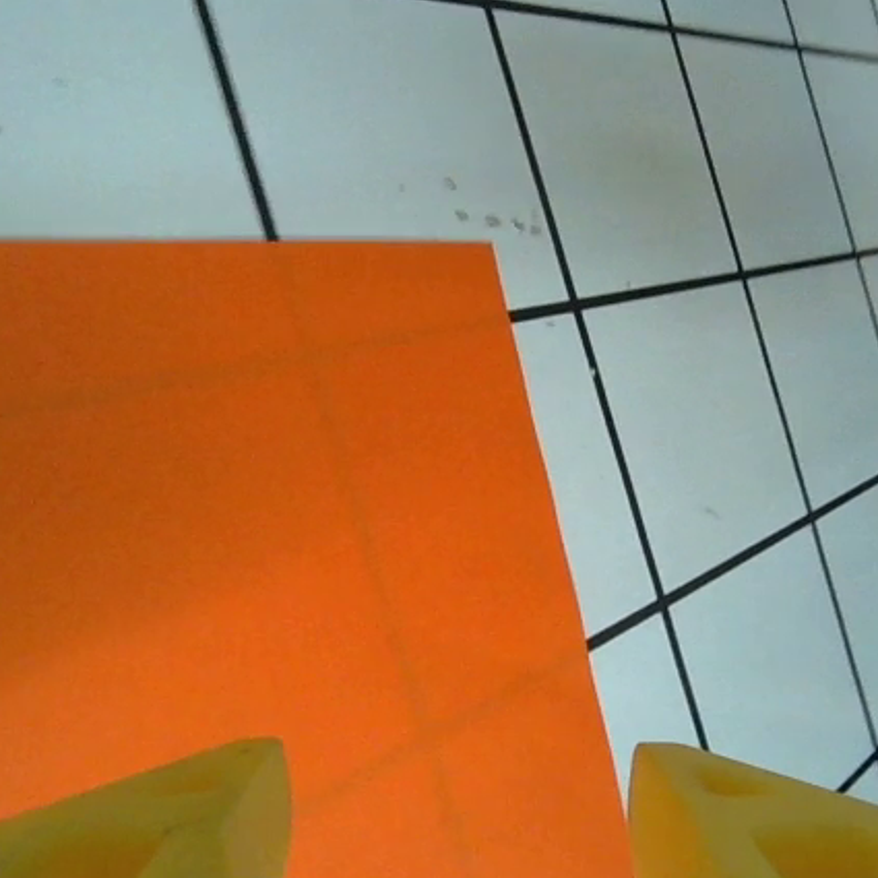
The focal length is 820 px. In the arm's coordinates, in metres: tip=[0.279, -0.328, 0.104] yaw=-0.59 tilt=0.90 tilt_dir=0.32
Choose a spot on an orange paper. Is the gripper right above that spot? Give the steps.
Orange paper: at (139, 505)
Going straight down, the gripper lands at: (170, 724)
Offset right in the picture ≈ -0.010 m
Offset up in the picture ≈ 0.045 m
Picture right, in the arm's axes = (cos(yaw), sin(yaw)) = (cos(-0.59), sin(-0.59)) = (0.831, -0.556)
Picture up, in the arm's axes = (-sin(yaw), cos(yaw)) = (0.556, 0.831)
Move = offset right × picture right + offset up × picture up = -0.010 × (0.831, -0.556) + 0.045 × (0.556, 0.831) = (0.017, 0.043) m
New position = tip + move = (0.279, -0.328) + (0.017, 0.043) = (0.296, -0.285) m
Distance to move = √(0.017² + 0.043²) = 0.046 m
Lined up (within 0.02 m)? 0.046 ≥ 0.02, so no
